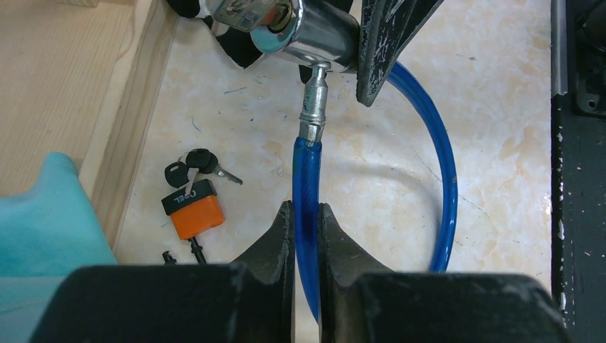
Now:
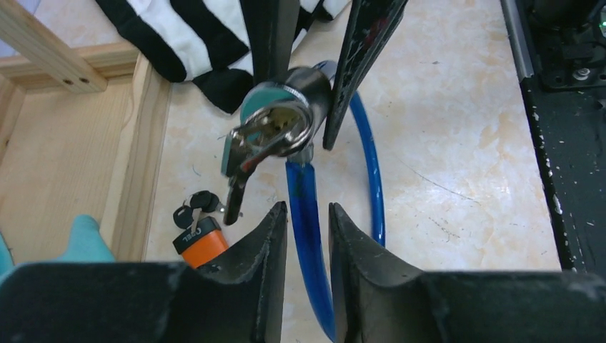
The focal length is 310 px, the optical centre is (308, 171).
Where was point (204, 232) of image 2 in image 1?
[199, 196]
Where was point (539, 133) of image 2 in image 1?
[559, 155]
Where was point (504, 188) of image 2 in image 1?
[515, 204]
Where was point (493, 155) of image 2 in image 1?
[510, 169]
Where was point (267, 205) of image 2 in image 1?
[271, 177]
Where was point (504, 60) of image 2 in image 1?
[541, 71]
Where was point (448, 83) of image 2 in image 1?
[481, 83]
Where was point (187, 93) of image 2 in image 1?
[195, 33]
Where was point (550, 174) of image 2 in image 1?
[561, 198]
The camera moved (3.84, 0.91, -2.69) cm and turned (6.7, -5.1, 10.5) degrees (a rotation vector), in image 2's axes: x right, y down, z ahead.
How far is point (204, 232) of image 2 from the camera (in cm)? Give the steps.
In image 1: (199, 196)
Lens distortion: small
Without the rotation = (199, 196) rotated by (-6.7, 5.1, -10.5) degrees = (237, 249)
Disparity in x = 237 - 204 = 33 px
Pixels from centre = 237 - 308 = -71 px
Depth = (focal length * move right - pixels from centre * move ahead) / disparity = (310 * 3.84 - (-71) * (-2.69)) / 33 = (1190.4 - 190.99) / 33 = 999.41 / 33 = 30.3 cm
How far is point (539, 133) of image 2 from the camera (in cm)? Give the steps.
In image 1: (559, 155)
Lens distortion: small
Without the rotation = (559, 155) rotated by (-6.7, 5.1, -10.5) degrees = (601, 140)
Disparity in x = 601 - 539 = 62 px
Pixels from centre = 601 - 308 = 293 px
Depth = (focal length * move right - pixels from centre * move ahead) / disparity = (310 * 3.84 - 293 * (-2.69)) / 62 = (1190.4 - (-788.17)) / 62 = 1978.57 / 62 = 31.9 cm
